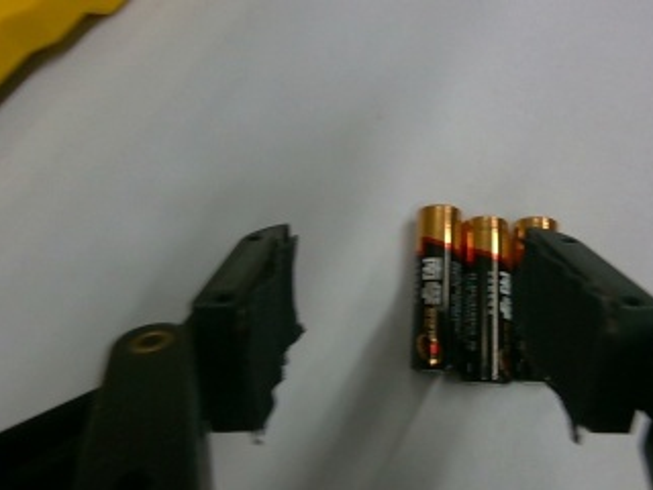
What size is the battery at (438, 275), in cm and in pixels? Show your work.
Real span ≈ 5.0 cm
Opposite edges: (435, 371), (441, 205)
Span in the image = √((441 − 435)² + (371 − 205)²) = 166 px
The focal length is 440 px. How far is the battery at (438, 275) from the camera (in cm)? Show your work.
Depth = focal length × real span / span in the image = 440 × 5.0 / 166 = 13.3 cm
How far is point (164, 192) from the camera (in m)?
0.147
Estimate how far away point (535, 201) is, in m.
0.151
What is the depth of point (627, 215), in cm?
15.0
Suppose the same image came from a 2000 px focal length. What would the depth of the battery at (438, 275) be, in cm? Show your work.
Depth = focal length × real span / span in the image = 2000 × 5.0 / 166 = 60.2 cm
